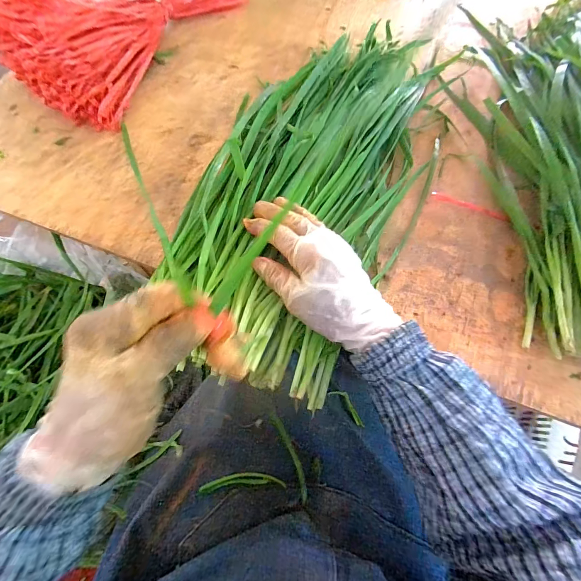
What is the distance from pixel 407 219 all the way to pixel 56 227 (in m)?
0.39

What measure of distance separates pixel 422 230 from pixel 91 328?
0.999 feet

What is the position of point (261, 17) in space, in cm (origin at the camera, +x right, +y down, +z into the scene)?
(-4.3, -40.1, 45.6)

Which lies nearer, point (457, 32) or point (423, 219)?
point (423, 219)

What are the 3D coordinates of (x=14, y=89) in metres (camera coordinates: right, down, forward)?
(-0.374, -0.272, 0.421)

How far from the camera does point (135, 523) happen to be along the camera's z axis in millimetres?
297

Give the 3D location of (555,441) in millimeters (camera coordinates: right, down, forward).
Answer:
(401, 228, 471)

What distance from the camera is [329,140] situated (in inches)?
13.07

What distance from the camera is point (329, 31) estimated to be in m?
0.43

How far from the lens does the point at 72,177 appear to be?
36.4 cm

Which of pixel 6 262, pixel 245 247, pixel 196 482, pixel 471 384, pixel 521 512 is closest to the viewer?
pixel 521 512

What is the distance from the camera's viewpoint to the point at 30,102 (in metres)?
0.41

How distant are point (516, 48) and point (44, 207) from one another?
0.61 m

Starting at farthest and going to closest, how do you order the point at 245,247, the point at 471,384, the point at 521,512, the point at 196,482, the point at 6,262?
1. the point at 6,262
2. the point at 196,482
3. the point at 245,247
4. the point at 471,384
5. the point at 521,512

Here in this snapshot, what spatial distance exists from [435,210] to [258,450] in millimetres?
319

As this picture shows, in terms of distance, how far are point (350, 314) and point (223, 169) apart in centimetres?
18.3

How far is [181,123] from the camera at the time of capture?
0.40 m

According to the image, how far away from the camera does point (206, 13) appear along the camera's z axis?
0.47 meters

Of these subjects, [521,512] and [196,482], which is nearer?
[521,512]

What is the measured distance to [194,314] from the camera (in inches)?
6.52

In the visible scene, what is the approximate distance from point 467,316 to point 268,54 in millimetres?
425

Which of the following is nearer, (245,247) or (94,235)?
(245,247)

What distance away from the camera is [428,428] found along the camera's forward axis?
19.7cm
